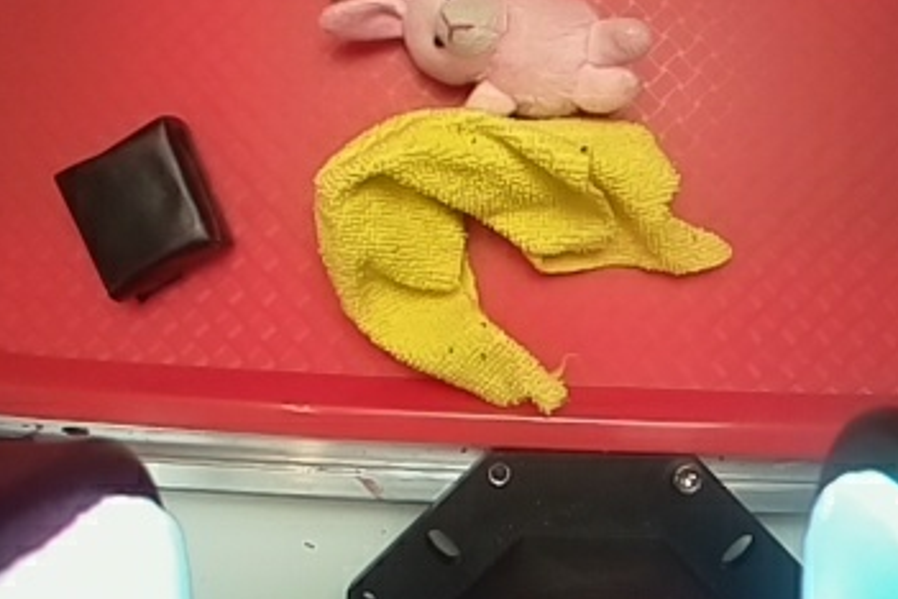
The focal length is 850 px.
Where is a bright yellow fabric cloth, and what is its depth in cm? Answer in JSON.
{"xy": [576, 190], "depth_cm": 25.9}
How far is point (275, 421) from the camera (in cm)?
26.5
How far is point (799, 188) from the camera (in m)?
0.28
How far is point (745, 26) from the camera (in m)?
0.29
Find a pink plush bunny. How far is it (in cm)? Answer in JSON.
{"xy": [538, 49], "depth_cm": 25.6}
